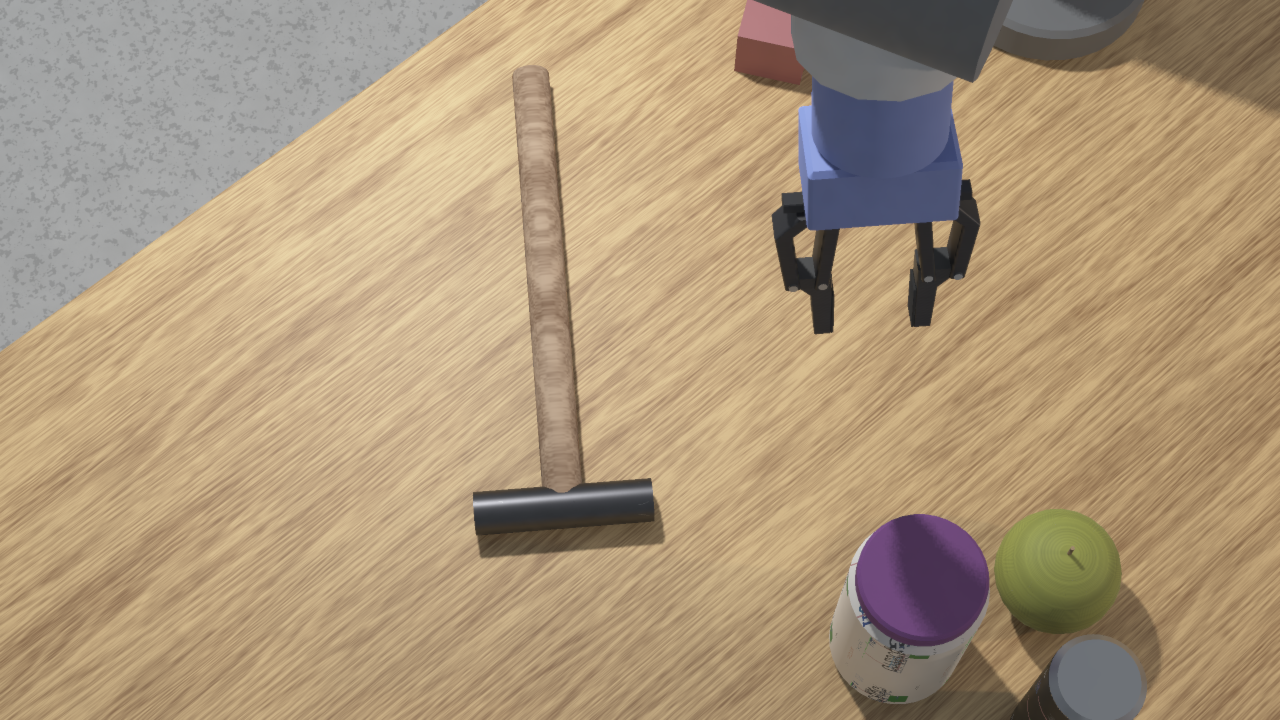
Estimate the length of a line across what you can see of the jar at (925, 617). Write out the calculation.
Real size ≈ 7.6 cm
Edges: (846, 578), (970, 640)
Size in the image = √((970 − 846)² + (640 − 578)²) = 139 px
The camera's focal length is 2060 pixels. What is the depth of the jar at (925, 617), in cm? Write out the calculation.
Depth = focal length × real size / size in the image = 2060 × 7.6 / 139 = 112.6 cm
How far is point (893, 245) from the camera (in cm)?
135.7
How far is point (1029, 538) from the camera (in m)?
1.211
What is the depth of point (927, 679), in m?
1.180
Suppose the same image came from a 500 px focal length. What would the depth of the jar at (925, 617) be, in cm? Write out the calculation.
Depth = focal length × real size / size in the image = 500 × 7.6 / 139 = 27.3 cm
